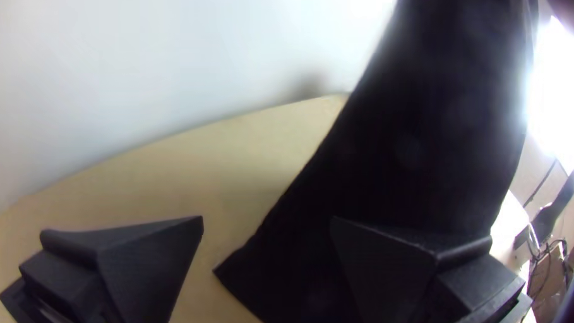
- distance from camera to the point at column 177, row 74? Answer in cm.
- around 37.9 centimetres
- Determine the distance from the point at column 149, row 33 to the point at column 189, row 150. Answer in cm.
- around 23.6 centimetres
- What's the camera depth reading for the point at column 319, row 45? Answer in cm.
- around 58.8 centimetres
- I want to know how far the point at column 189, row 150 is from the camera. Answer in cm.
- around 32.2 centimetres
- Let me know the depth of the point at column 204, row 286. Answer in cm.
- around 18.1 centimetres
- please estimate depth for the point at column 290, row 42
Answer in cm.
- around 51.5 centimetres
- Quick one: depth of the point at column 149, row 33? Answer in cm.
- around 28.5 centimetres
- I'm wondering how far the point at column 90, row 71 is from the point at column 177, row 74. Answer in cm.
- around 18.5 centimetres
